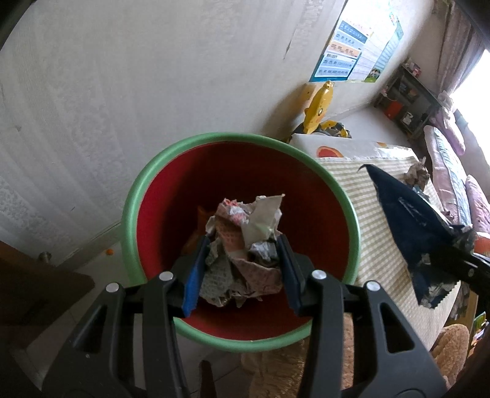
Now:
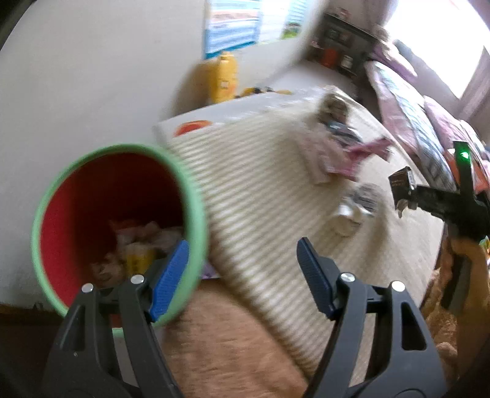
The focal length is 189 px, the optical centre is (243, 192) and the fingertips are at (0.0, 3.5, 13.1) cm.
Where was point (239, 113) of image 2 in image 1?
[359, 155]
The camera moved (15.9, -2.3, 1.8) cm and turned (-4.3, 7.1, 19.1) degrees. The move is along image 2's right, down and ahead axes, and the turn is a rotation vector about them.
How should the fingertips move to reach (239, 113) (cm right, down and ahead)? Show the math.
Match in image 1: (359, 155)
Lens distortion: too large to triangulate
Estimated depth ~ 31.7 cm
Right of the camera ~ -0.9 cm
Down from the camera ~ -14.0 cm
From the fingertips = (right, down, depth) - fingertips = (-0.9, -14.0, 31.7) - (0.0, 3.5, 13.1) = (-0.9, -17.5, 18.6) cm
Would closing now pinch that exact spot? no
